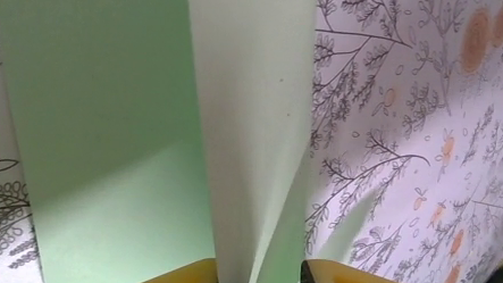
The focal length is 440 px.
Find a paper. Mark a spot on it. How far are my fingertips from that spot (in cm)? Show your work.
Where the fingertips would meet: pixel (267, 278), depth ≈ 9.4 cm
Paper: pixel (97, 71), depth ≈ 10.1 cm
Forward = object depth − fingertip depth = 10.1 − 9.4 = 0.7 cm
Right of the fingertips ≈ -3.9 cm
Down from the fingertips ≈ -4.5 cm
Total distance = √(forward² + right² + down²) = √(0.7² + (-3.9)² + (-4.5)²) = 6.0 cm
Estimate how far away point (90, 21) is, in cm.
9.7
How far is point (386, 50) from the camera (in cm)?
19.4
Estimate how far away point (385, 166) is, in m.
0.221
